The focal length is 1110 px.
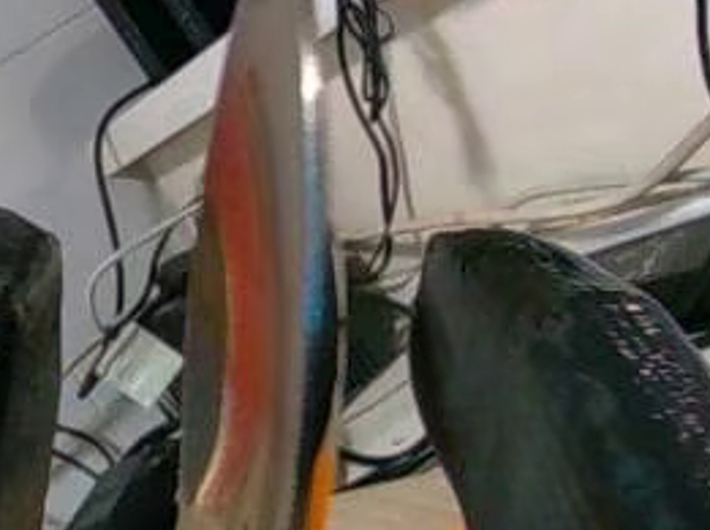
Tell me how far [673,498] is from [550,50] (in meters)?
0.506

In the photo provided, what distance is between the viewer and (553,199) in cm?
61.2

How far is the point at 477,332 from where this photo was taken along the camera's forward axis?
0.296 ft

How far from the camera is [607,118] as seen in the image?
21.81 inches

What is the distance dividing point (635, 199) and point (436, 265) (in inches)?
18.80

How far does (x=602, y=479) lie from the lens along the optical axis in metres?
0.070

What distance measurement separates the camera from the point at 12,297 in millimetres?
75

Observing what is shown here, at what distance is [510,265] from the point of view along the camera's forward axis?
3.58 inches

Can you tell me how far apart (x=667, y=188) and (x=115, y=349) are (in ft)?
1.259

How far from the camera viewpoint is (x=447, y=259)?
0.101 metres

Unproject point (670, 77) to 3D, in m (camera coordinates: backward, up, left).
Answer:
(-0.516, 0.085, -0.138)

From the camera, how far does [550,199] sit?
2.012 feet

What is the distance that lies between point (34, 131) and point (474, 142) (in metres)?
0.433

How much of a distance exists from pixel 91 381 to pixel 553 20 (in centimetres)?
44.9

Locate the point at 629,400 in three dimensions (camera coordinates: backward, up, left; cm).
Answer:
(-7.2, -0.8, -1.6)

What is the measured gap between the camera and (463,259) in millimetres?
97

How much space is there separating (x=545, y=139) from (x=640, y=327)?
0.523 m

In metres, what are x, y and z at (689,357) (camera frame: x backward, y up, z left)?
(-0.076, -0.006, -0.021)
